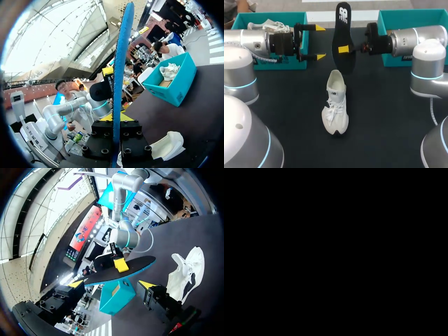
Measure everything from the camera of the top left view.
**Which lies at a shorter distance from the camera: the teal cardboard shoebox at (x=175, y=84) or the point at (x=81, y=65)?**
teal cardboard shoebox at (x=175, y=84)

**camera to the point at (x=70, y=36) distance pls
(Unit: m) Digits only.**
3.12

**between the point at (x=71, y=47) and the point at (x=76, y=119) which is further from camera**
point at (x=71, y=47)

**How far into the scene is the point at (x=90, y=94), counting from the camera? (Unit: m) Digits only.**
0.25

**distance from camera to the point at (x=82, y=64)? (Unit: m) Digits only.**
5.91

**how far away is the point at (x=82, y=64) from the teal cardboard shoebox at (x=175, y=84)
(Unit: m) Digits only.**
6.84

